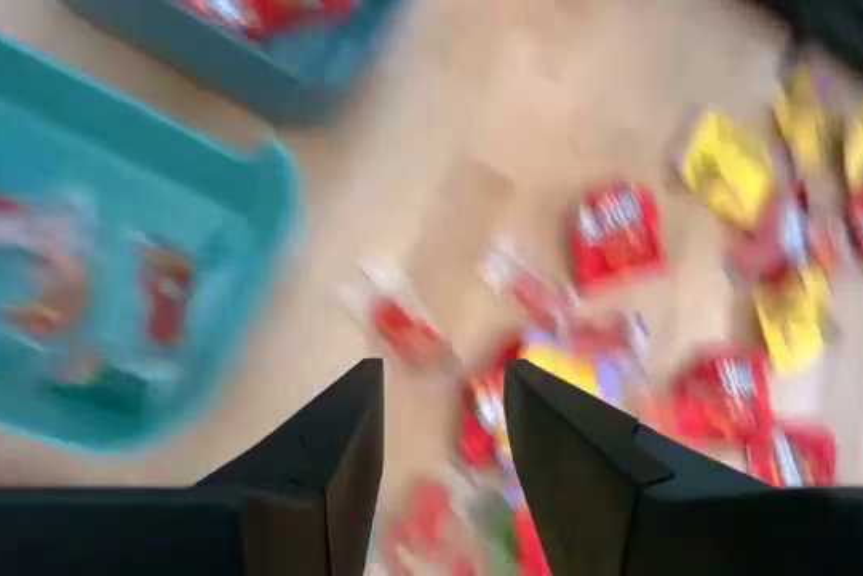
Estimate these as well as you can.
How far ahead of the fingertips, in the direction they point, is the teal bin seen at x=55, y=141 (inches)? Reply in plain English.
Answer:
The approach-axis offset between the TCP and the teal bin seen at x=55, y=141 is 7.0 inches.
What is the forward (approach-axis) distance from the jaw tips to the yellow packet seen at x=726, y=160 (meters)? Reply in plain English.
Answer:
Moving straight along its axis, the tool tip reaches the level of the yellow packet seen at x=726, y=160 after 0.310 meters.
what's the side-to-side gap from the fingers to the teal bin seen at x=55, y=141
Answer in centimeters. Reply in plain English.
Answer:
To line the gripper up with the teal bin seen at x=55, y=141, it needs to move 19.1 centimeters left.
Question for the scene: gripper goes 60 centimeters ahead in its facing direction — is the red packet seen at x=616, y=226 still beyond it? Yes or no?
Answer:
No.
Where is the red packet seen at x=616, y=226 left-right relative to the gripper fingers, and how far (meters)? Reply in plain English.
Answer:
The left-right offset of the red packet seen at x=616, y=226 with respect to the end effector is 0.131 meters right.
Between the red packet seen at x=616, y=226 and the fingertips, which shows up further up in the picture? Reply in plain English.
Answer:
In the picture, the red packet seen at x=616, y=226 appears further up.
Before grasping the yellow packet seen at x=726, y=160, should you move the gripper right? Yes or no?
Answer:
Yes.
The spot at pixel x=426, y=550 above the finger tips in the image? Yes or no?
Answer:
No.
